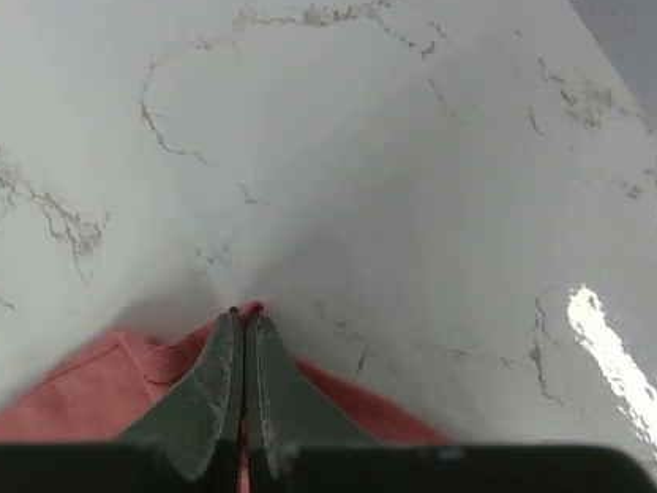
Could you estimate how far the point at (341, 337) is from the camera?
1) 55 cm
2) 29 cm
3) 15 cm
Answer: 3) 15 cm
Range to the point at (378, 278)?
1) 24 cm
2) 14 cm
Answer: 2) 14 cm
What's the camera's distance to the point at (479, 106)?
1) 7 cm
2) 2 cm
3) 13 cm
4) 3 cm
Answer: 3) 13 cm
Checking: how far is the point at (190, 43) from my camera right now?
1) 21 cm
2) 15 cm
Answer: 2) 15 cm
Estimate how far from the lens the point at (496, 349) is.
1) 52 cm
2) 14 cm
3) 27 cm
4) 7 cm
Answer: 2) 14 cm
